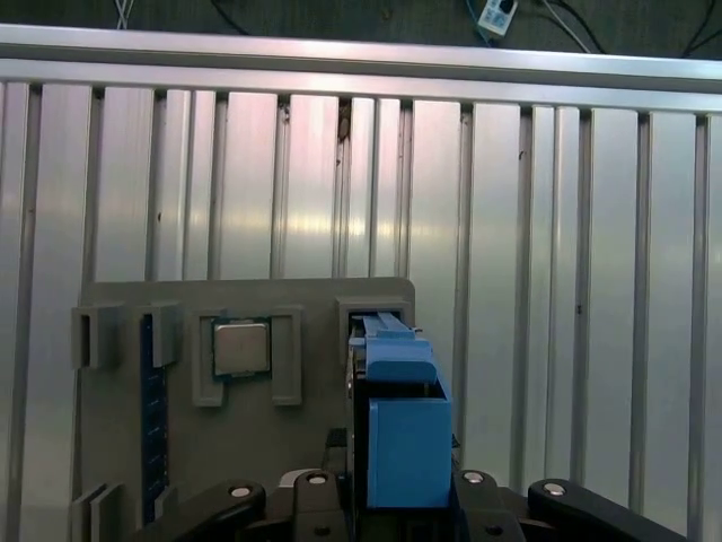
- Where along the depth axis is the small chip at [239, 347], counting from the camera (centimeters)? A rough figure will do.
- 27 cm
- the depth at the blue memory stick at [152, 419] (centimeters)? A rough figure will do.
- 26 cm
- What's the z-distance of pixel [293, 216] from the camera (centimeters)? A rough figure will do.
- 29 cm
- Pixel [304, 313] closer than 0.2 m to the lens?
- No
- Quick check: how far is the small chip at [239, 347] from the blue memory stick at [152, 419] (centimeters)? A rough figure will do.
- 7 cm
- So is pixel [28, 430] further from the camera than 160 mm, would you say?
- Yes
